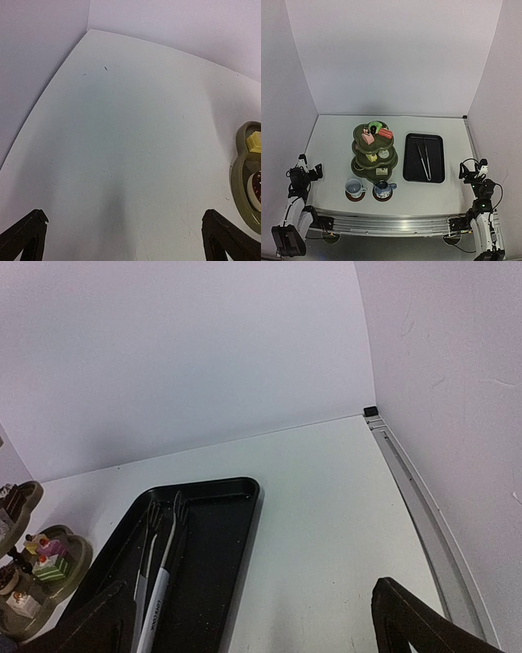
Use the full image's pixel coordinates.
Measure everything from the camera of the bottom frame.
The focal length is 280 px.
[request] Could you estimate how far the black tray seen at (220, 538) is from the fingertips of the gripper?
A: 43 cm
B: 61 cm
C: 87 cm
D: 30 cm
[reply] D
